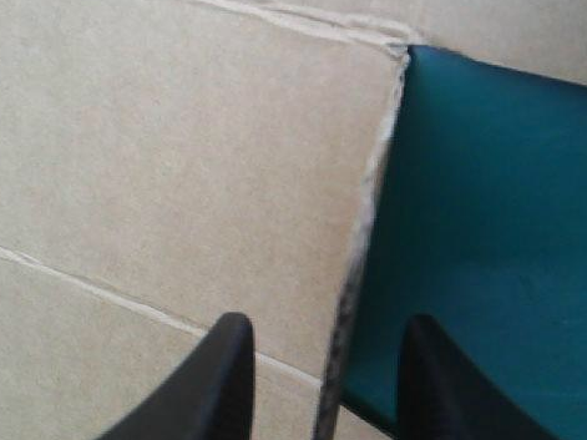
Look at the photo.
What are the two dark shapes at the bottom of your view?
They look like the fingers of your gripper.
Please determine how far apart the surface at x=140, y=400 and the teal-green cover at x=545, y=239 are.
About 14.5 cm
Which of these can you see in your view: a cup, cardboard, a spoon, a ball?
Cardboard
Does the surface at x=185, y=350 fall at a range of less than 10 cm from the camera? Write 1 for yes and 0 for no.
0
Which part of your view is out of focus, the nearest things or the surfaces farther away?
The nearest things
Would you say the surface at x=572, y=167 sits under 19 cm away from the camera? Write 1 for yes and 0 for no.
1
